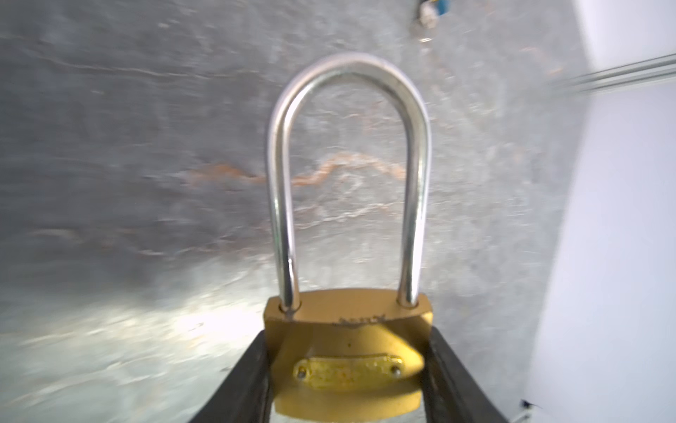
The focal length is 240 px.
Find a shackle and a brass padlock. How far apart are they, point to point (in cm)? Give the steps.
Shackle: pixel (341, 66), depth ≈ 5.9 cm
Brass padlock: pixel (346, 339), depth ≈ 7.2 cm
Difference in the image plane ≈ 7.0 cm
Depth difference = 7.2 - 5.9 = 1.3 cm
Distance = √(difference in the image plane² + depth difference²) = √(7.0² + 1.3²) = 7.1 cm
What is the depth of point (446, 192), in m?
0.25
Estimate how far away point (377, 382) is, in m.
0.07
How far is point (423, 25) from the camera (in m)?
0.20
